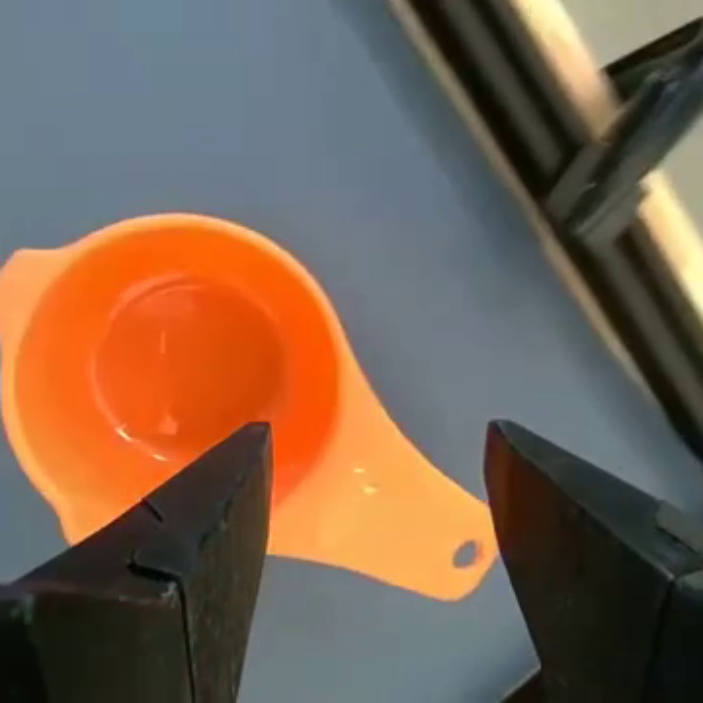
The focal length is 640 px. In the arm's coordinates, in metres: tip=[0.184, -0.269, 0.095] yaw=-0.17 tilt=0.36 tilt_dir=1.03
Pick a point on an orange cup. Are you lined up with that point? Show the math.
Orange cup: at (172, 372)
Spot straight below the gripper: (335, 415)
Gap right in the image ≈ -0.050 m
Gap up in the image ≈ 0.011 m
Image right, in the arm's axes = (cos(yaw), sin(yaw)) = (cos(-0.17), sin(-0.17)) = (0.986, -0.169)
Image up, in the arm's axes = (-sin(yaw), cos(yaw)) = (0.169, 0.986)
Move = gap right × image right + gap up × image up = -0.050 × (0.986, -0.169) + 0.011 × (0.169, 0.986) = (-0.047, 0.019) m
Goal = tip + move = (0.184, -0.269) + (-0.047, 0.019) = (0.137, -0.250) m
Distance to move = √((-0.047)² + 0.019²) = 0.051 m
Lined up (within 0.02 m)? 0.051 ≥ 0.02, so no
